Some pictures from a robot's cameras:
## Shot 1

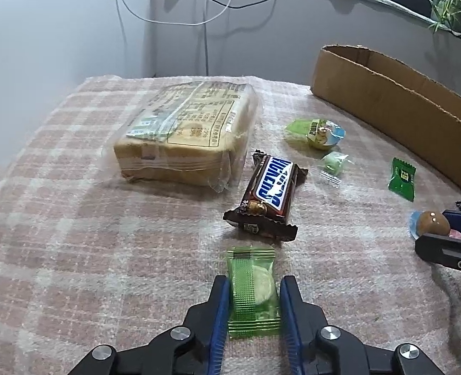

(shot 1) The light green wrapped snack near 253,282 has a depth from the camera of 11.4 cm.
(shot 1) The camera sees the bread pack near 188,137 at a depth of 16.0 cm.
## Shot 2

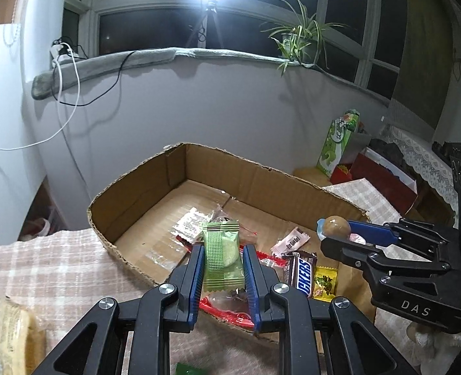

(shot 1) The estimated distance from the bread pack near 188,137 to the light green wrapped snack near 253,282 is 9.5 cm.
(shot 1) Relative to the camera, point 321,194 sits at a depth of 17.2 cm.
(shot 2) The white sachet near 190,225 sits 22.3 cm from the camera.
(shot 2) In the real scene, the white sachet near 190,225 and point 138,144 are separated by 42.6 cm, point to point.
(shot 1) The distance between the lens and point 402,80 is 32.2 cm.
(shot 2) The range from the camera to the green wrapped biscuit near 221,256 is 11.4 cm.
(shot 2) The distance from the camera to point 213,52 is 45.6 cm.
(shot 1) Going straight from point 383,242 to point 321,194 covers 5.4 cm.
